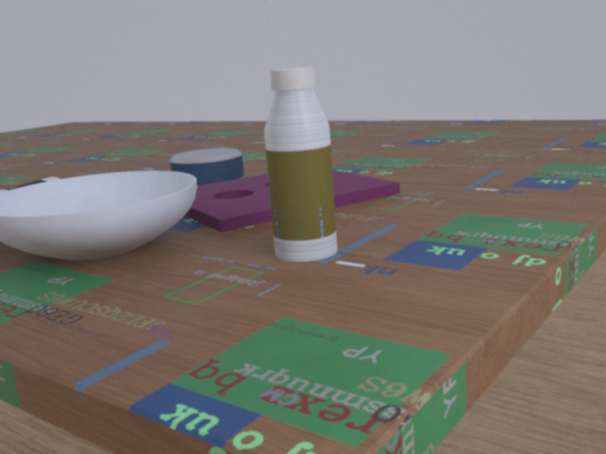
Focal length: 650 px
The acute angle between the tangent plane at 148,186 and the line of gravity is 23 deg.
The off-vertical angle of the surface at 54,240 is 35 deg.
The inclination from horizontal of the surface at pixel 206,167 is 90 deg.
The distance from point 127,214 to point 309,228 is 126 millimetres.
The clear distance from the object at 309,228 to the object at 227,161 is 267 millimetres.
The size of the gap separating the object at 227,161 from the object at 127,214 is 138 millimetres.
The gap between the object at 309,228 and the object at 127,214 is 70 millimetres.
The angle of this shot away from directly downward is 75 deg.
